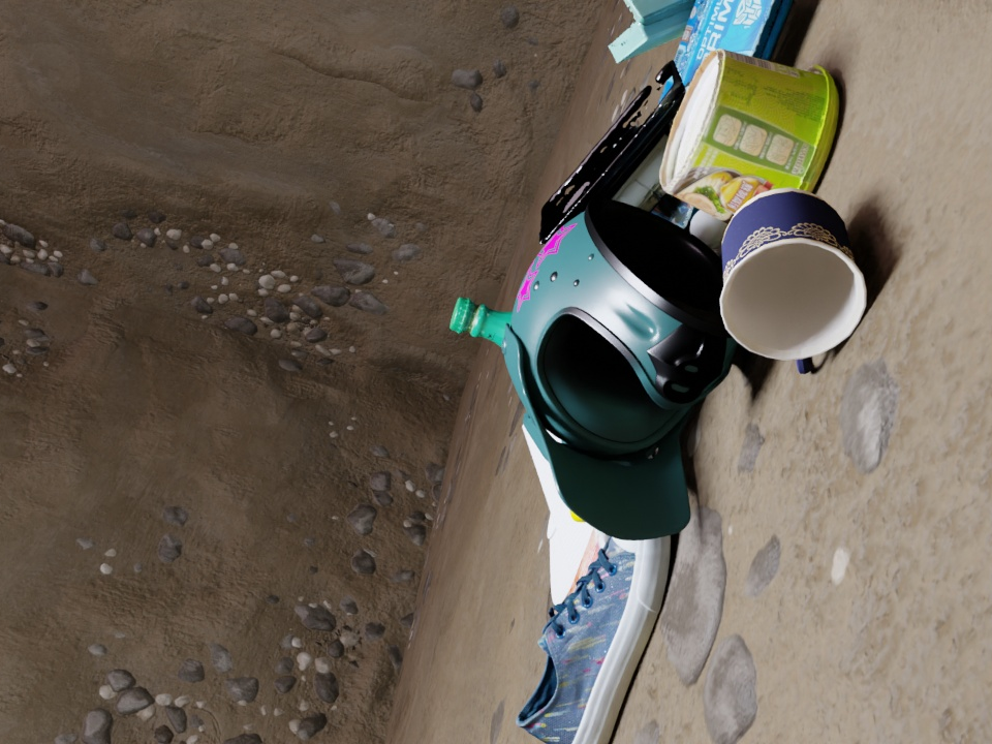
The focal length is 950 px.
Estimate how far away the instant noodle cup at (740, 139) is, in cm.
75.4
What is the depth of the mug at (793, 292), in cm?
60.8
